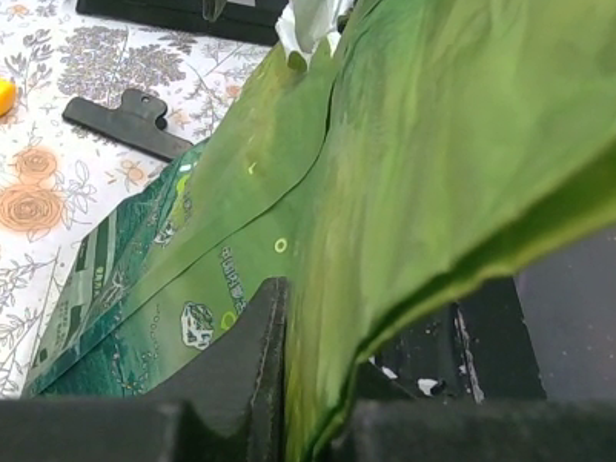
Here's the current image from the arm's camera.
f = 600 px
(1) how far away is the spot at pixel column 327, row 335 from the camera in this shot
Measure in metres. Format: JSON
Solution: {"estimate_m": 0.087}
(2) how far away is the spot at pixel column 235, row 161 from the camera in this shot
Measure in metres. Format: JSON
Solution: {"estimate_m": 0.174}
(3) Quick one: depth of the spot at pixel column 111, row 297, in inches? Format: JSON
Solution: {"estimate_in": 8.1}
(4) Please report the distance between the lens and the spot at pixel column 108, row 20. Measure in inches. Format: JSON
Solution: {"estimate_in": 21.4}
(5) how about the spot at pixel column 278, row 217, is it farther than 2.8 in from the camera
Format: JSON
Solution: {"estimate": true}
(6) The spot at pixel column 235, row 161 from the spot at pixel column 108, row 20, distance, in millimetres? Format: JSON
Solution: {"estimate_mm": 439}
